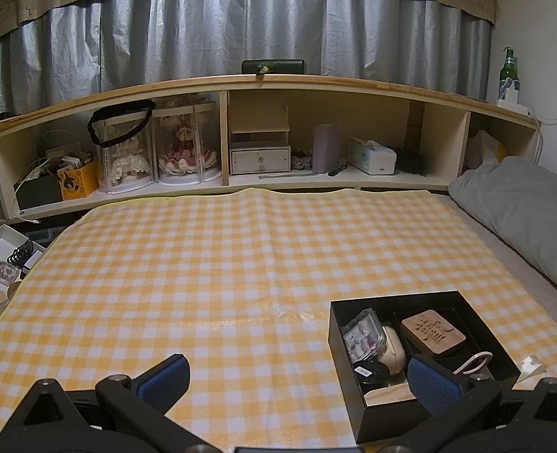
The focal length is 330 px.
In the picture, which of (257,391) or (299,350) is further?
(299,350)

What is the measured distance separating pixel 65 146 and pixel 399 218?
0.995 m

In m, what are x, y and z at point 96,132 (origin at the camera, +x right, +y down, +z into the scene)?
(-0.483, -0.268, 0.767)

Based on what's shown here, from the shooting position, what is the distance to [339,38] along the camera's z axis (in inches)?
38.66

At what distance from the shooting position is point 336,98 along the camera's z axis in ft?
3.294

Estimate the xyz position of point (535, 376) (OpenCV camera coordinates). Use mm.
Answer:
(356, 191, 320)

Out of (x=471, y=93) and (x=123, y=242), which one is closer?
(x=123, y=242)

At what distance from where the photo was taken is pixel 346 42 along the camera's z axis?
98.6 cm

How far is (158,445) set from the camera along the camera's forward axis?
0.189 feet

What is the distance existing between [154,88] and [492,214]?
2.854 ft

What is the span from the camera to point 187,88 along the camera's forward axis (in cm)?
71.0

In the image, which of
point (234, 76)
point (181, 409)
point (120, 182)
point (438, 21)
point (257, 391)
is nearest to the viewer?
point (181, 409)

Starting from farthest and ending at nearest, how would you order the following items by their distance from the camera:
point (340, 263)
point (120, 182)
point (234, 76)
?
point (120, 182)
point (234, 76)
point (340, 263)

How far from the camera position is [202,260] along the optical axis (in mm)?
586

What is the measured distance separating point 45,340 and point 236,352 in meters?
0.295

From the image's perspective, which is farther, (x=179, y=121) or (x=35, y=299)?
(x=179, y=121)

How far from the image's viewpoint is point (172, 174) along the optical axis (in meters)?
0.876

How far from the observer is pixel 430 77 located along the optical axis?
1044mm

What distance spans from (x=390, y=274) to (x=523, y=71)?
40.55 inches

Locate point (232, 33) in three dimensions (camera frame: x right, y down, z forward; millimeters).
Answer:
(-157, -639, 946)

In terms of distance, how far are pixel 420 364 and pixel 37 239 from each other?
3.312 ft

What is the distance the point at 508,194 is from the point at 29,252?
4.257ft

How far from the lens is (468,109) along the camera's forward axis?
0.816m
